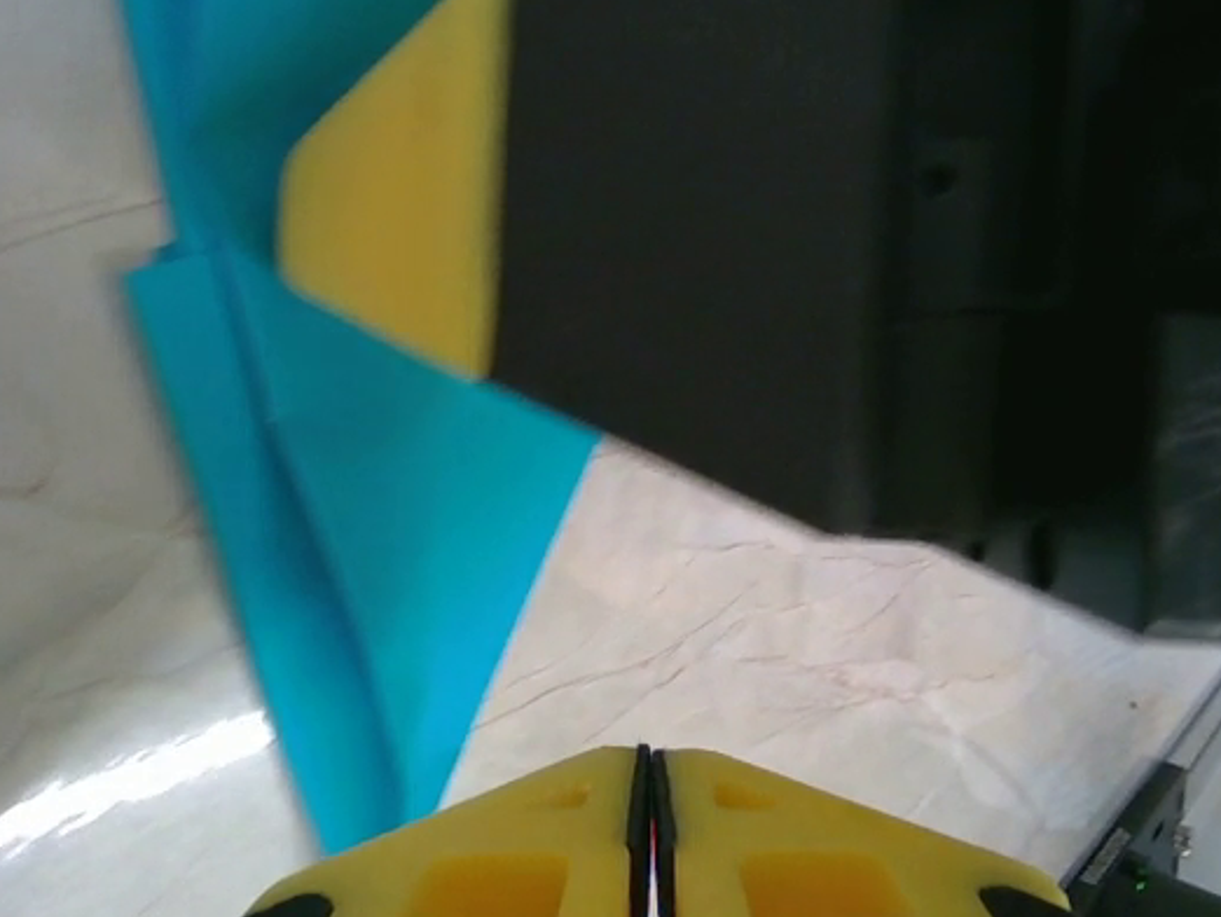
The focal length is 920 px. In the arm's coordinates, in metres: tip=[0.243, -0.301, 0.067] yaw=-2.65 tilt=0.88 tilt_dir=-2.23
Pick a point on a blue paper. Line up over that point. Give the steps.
Blue paper: pixel (384, 497)
Spot straight below the gripper: (387, 675)
Gap right in the picture ≈ 0.002 m
Gap up in the picture ≈ 0.025 m
Picture right, in the arm's axes = (cos(yaw), sin(yaw)) = (cos(-2.65), sin(-2.65)) = (-0.882, -0.472)
Picture up, in the arm's axes = (-sin(yaw), cos(yaw)) = (0.472, -0.882)
Move = gap right · picture right + gap up · picture up = 0.002 · (-0.882, -0.472) + 0.025 · (0.472, -0.882) = (0.010, -0.023) m
Target = tip + move = (0.243, -0.301) + (0.010, -0.023) = (0.253, -0.324) m
Distance to move = √(0.010² + (-0.023)²) = 0.025 m
Lined up already (within 0.02 m)? 0.025 ≥ 0.02, so no
